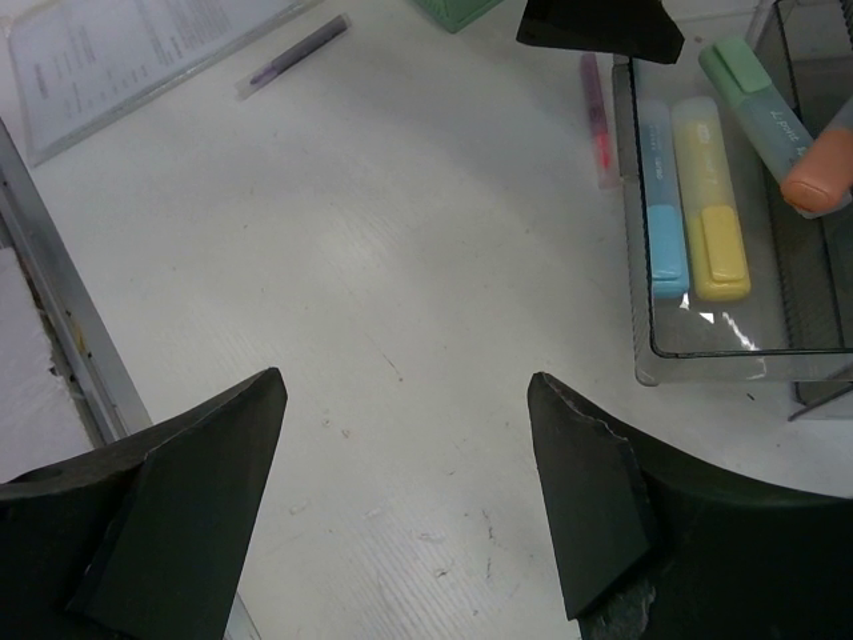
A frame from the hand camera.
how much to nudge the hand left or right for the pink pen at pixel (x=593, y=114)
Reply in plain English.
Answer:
The left-right offset of the pink pen at pixel (x=593, y=114) with respect to the end effector is 0.126 meters to the right.
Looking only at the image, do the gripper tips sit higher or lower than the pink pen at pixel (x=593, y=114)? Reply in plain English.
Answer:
In the image, the gripper tips appear lower than the pink pen at pixel (x=593, y=114).
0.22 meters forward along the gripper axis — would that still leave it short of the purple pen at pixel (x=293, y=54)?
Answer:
yes
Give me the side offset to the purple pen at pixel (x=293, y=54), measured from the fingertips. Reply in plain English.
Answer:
To line the gripper up with the purple pen at pixel (x=293, y=54), it needs to move 0.115 meters to the left.
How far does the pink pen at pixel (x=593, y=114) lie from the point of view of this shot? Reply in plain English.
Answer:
From where the picture was taken, the pink pen at pixel (x=593, y=114) is about 0.377 meters away.
